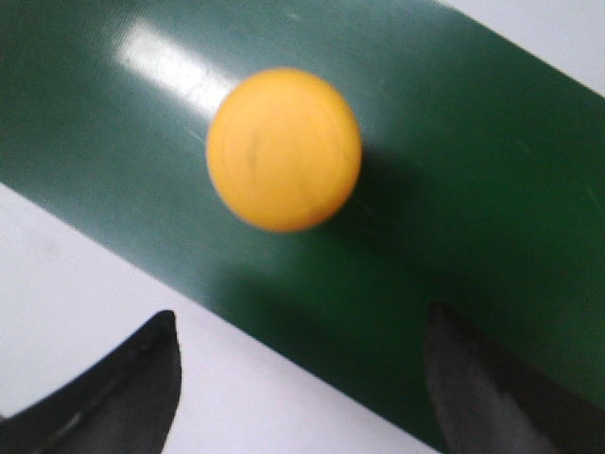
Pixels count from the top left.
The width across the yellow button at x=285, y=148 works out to 3.8 cm.
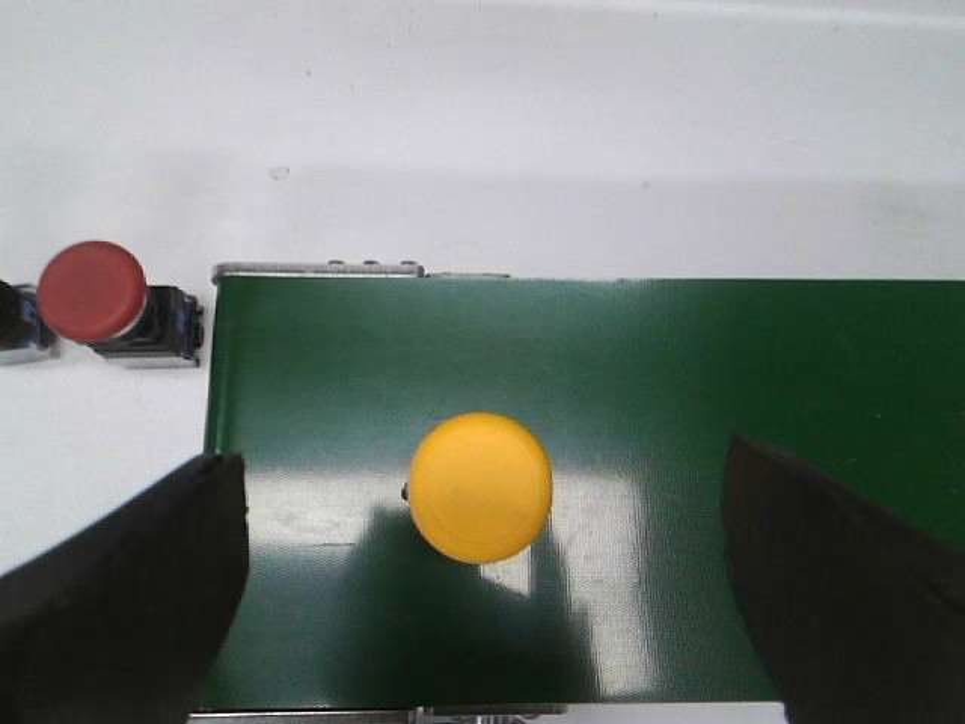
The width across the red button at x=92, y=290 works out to 3.8 cm.
